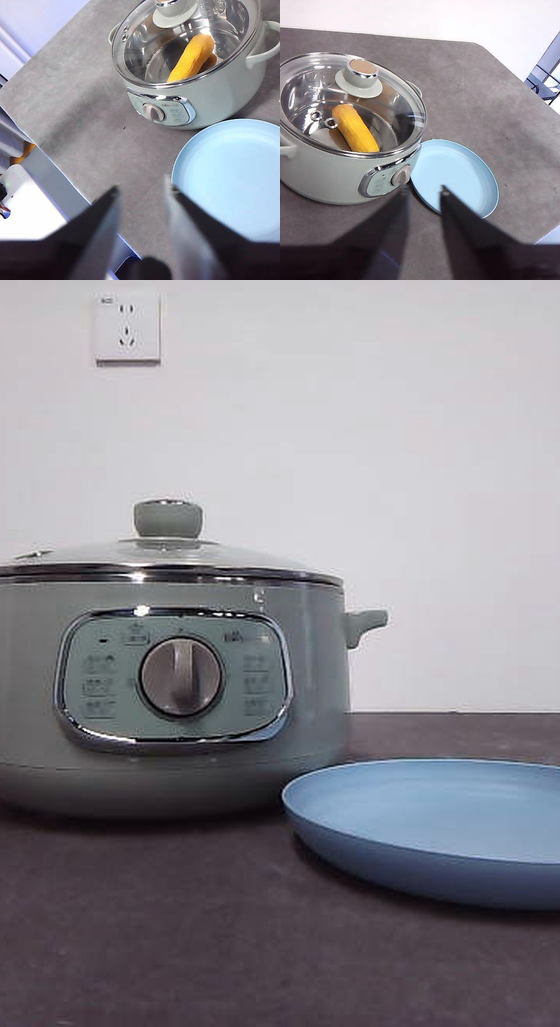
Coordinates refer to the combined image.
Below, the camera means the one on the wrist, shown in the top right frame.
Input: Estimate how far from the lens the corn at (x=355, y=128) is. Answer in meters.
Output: 0.445 m
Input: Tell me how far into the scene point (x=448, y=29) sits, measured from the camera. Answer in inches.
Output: 43.0 in
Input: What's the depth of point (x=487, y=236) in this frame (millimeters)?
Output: 103 mm
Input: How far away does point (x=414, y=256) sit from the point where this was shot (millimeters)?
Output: 418 mm
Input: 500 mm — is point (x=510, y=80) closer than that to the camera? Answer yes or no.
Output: no
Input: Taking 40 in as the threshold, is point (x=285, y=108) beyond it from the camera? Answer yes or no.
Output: no
